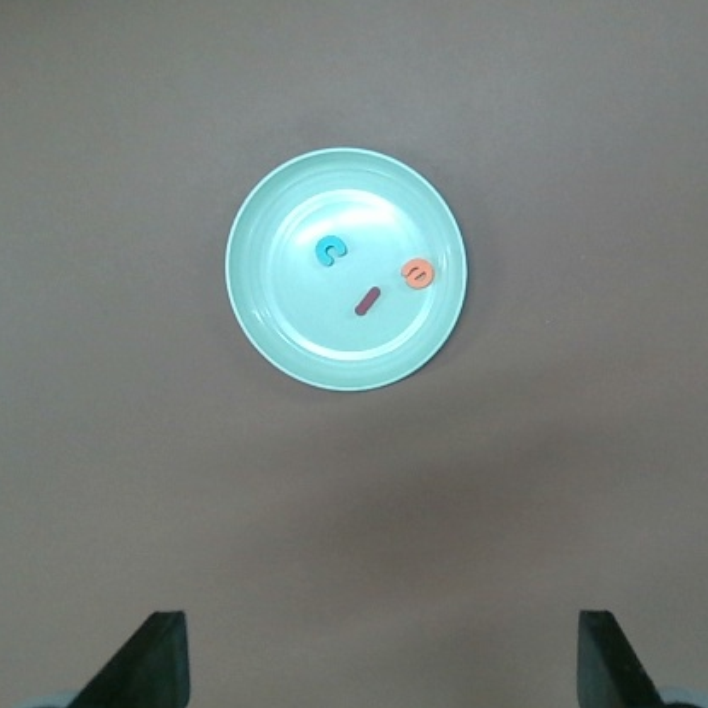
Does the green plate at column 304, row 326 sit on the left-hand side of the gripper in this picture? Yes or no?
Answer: yes
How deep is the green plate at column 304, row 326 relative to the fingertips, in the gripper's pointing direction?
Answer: 41.0 cm
